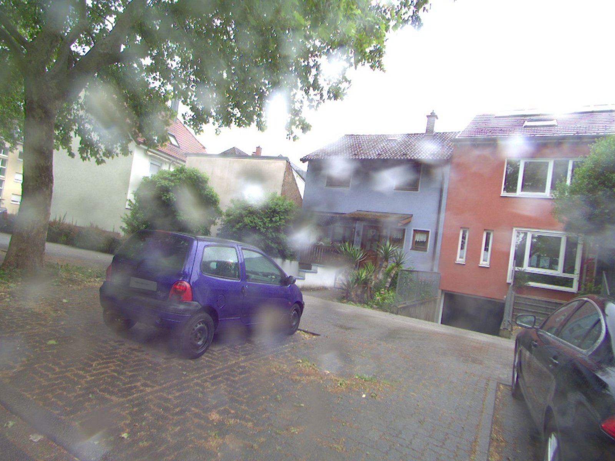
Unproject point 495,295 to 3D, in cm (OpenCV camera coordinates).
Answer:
(734, 244, 1511)

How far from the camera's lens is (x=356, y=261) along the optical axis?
12611 millimetres

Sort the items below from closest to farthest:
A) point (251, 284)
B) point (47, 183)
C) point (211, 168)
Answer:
point (251, 284)
point (47, 183)
point (211, 168)

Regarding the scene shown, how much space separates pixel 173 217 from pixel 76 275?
9636 mm

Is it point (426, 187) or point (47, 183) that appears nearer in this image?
point (47, 183)

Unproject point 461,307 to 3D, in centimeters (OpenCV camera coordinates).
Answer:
(638, 307, 1600)

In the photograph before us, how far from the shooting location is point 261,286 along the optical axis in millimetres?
5524

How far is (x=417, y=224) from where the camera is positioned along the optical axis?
665 inches

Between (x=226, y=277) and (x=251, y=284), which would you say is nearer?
(x=226, y=277)

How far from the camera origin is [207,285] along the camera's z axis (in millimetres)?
4547

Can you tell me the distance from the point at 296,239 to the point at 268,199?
7.70ft

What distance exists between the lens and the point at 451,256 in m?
16.1

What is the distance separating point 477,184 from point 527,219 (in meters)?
2.30

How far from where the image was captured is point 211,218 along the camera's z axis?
1975 cm

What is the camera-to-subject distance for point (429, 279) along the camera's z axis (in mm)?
14249

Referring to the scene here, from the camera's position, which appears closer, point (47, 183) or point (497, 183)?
point (47, 183)

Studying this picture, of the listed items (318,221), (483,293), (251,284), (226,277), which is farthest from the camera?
(318,221)

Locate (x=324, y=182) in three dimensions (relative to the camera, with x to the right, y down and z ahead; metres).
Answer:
(0.84, -2.32, 19.31)

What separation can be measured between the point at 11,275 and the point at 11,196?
5160 cm

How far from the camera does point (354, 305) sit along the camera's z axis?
439 inches

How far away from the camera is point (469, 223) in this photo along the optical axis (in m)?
15.9

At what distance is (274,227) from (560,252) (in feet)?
37.4

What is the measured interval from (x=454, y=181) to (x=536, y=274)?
4659 millimetres
